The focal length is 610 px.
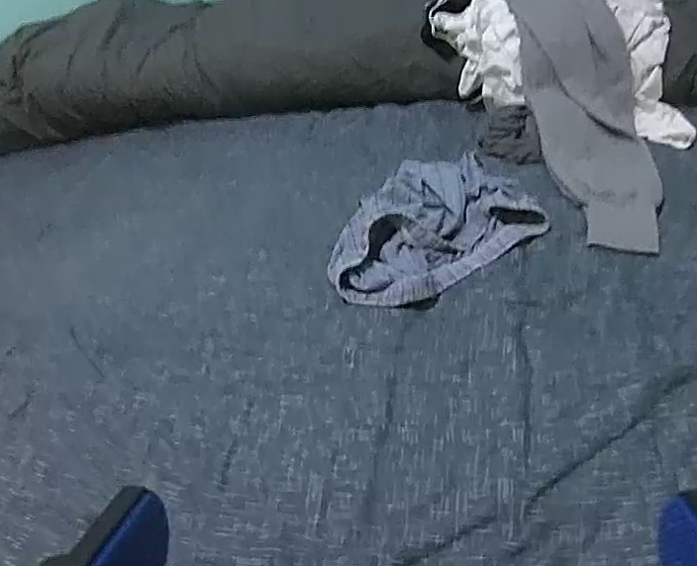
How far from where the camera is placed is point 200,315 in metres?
0.617

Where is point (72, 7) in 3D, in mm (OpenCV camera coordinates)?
(-704, -694, 1309)

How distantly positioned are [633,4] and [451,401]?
2.446 ft

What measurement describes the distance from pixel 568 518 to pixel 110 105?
3.391 feet

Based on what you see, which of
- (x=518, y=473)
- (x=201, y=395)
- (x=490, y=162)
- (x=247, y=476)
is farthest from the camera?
(x=490, y=162)

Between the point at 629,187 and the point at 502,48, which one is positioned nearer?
the point at 629,187

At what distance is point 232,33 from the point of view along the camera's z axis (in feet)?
3.372

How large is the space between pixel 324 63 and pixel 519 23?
1.050 feet

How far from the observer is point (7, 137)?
113.3cm

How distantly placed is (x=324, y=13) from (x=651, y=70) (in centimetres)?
55.5

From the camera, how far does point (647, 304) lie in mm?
526

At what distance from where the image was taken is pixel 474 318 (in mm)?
550

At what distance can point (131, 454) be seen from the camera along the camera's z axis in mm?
477

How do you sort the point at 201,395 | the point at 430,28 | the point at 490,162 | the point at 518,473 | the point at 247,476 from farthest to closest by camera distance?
1. the point at 430,28
2. the point at 490,162
3. the point at 201,395
4. the point at 247,476
5. the point at 518,473

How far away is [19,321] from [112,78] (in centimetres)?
56.1

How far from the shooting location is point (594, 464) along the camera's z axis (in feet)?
1.318

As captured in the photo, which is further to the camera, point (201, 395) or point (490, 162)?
point (490, 162)

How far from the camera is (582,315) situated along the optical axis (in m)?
0.533

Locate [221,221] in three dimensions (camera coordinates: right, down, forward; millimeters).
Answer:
(-164, -80, 770)

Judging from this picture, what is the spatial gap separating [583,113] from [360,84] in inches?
14.09

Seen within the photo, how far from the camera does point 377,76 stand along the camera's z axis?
0.948 m

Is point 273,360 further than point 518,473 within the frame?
Yes

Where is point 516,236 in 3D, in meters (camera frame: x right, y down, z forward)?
(0.181, -0.051, 0.642)
